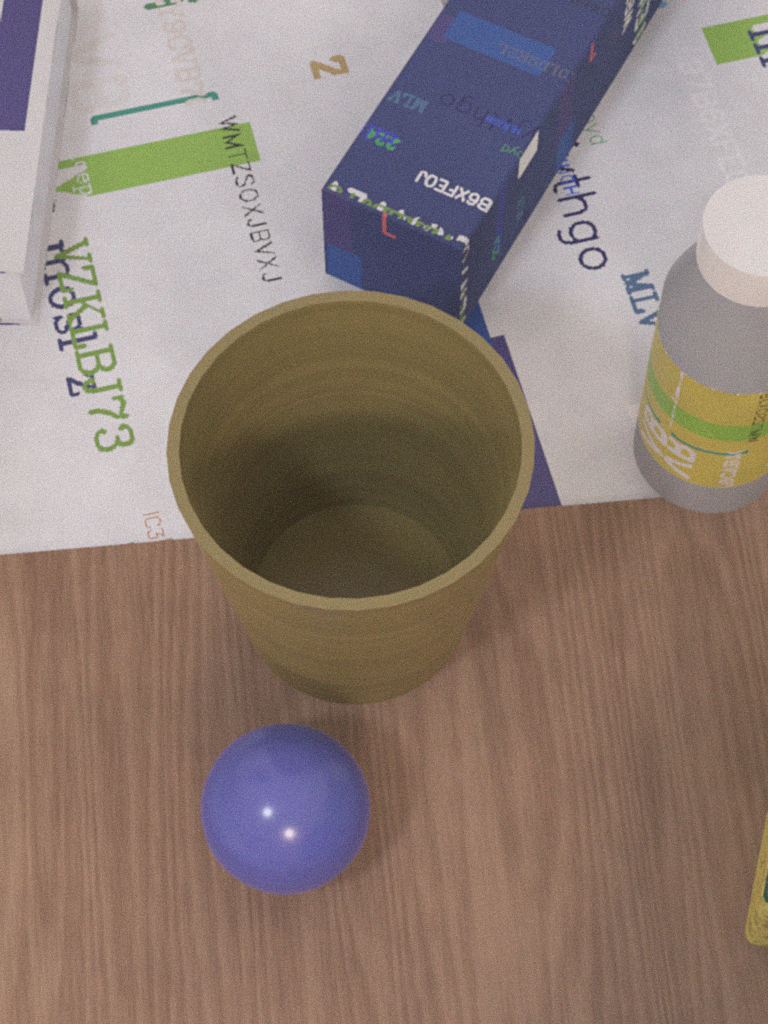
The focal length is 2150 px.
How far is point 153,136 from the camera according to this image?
2.200 feet

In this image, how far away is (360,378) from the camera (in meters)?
0.560

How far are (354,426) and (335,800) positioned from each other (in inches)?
4.16

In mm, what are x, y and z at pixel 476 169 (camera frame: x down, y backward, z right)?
(-97, -610, 26)

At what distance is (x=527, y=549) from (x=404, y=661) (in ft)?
0.229

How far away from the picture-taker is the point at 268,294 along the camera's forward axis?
0.643 m

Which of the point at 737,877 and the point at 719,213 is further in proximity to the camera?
the point at 737,877

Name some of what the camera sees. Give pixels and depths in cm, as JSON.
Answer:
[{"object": "cup", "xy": [351, 484], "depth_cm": 59.6}]

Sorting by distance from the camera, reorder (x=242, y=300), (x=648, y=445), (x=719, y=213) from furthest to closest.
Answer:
1. (x=242, y=300)
2. (x=648, y=445)
3. (x=719, y=213)

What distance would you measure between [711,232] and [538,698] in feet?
0.451

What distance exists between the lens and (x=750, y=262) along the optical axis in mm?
515

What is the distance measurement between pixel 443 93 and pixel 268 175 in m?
0.069

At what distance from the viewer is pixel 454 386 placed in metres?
0.547

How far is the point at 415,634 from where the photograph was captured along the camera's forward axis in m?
0.526

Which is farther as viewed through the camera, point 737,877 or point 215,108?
point 215,108

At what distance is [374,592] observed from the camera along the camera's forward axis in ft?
1.937

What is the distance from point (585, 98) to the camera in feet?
2.147

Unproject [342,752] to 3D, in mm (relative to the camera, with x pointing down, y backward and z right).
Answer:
(60, -537, -10)
